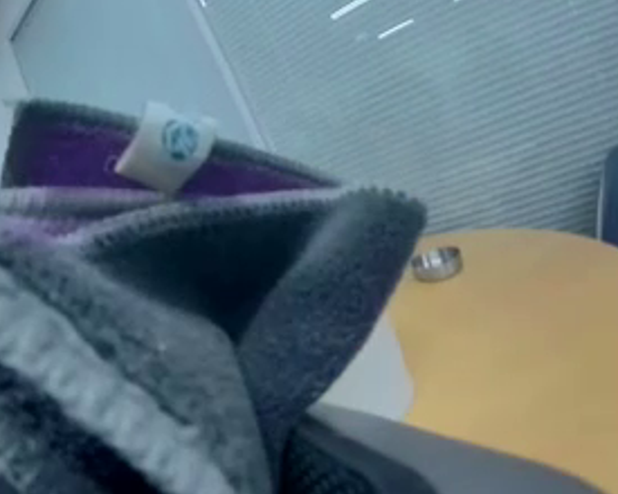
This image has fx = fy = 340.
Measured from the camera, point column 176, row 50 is 94 centimeters away.
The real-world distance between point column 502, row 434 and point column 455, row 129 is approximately 71 centimeters.
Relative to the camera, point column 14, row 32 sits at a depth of 109 centimeters.
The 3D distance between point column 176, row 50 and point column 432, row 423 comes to 116 centimeters.
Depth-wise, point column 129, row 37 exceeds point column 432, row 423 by 61 centimeters.
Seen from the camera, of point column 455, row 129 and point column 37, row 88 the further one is point column 37, row 88.
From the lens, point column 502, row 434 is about 31 centimeters away.
